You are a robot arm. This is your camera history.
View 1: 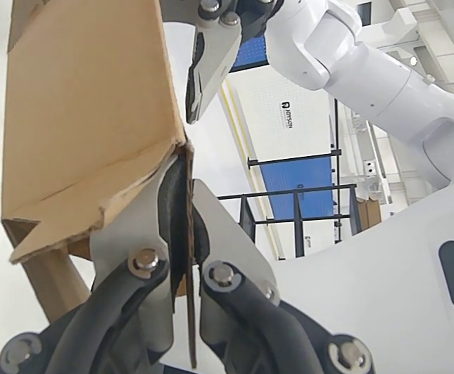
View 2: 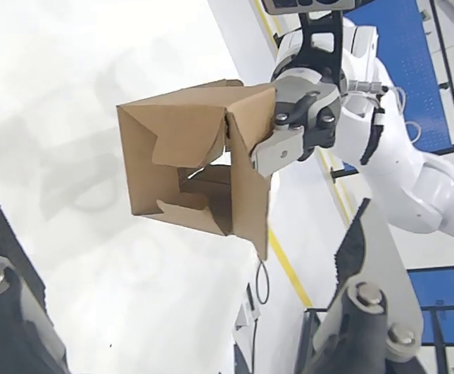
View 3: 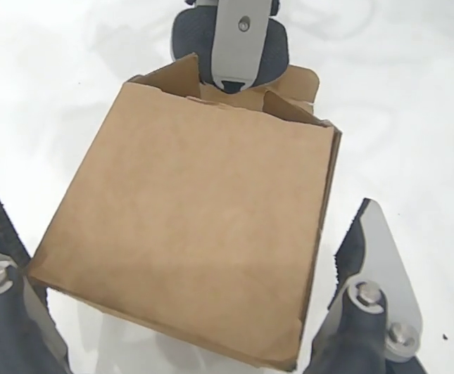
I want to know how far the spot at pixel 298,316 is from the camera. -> 0.09 m
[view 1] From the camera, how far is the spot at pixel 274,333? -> 0.07 m
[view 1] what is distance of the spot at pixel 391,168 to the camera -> 5.21 m
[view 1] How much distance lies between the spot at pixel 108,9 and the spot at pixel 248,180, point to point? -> 4.05 m
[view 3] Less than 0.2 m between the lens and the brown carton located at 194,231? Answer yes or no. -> yes
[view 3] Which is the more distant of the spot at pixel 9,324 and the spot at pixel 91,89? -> the spot at pixel 91,89
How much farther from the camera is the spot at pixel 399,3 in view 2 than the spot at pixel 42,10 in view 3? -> 2.29 m
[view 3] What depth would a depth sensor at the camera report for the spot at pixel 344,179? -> 0.20 m
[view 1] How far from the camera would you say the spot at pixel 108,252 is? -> 0.09 m
